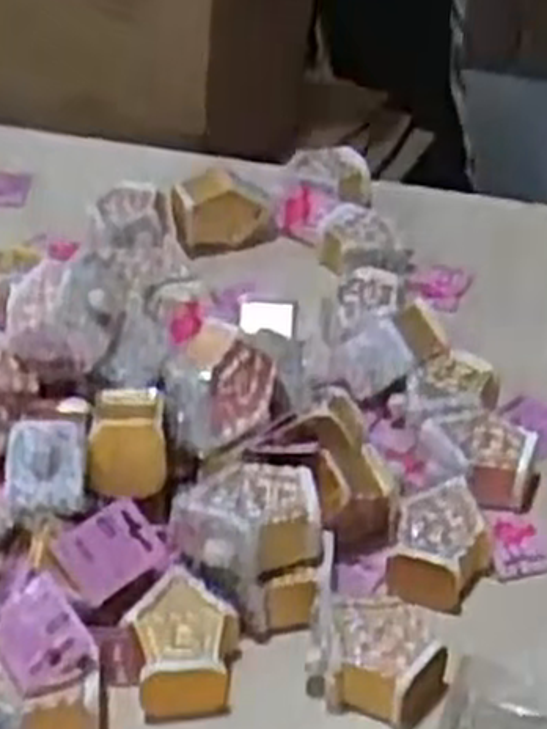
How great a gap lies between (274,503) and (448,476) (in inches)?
6.31

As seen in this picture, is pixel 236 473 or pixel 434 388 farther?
pixel 434 388

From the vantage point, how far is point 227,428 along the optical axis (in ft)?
2.619

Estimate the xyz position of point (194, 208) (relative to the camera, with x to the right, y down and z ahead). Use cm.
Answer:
(-6.8, -13.6, 109.5)

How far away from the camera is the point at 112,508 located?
0.771m

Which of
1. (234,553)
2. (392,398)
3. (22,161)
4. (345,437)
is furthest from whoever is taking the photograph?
(22,161)

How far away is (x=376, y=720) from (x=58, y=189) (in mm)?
688

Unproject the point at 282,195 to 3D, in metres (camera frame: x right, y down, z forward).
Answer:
(0.009, -0.153, 1.130)

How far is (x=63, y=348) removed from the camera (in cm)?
80.9

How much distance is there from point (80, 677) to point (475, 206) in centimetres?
64.7

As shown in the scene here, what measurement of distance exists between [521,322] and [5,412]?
0.490 metres

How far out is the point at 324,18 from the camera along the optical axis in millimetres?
1842

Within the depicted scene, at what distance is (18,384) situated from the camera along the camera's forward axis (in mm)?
823

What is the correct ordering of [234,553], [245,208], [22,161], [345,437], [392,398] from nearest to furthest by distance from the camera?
[234,553] → [345,437] → [392,398] → [245,208] → [22,161]

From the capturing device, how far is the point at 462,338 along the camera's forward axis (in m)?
1.065

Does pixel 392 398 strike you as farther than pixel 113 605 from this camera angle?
Yes

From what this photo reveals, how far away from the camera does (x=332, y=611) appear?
73.6 cm

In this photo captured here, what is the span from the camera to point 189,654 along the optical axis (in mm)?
705

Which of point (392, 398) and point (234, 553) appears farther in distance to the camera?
point (392, 398)

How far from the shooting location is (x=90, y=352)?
2.659ft

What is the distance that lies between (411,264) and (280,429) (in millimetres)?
318

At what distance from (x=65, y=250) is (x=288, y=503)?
0.476m

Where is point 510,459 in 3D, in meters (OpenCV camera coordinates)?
(0.167, 0.067, 0.846)
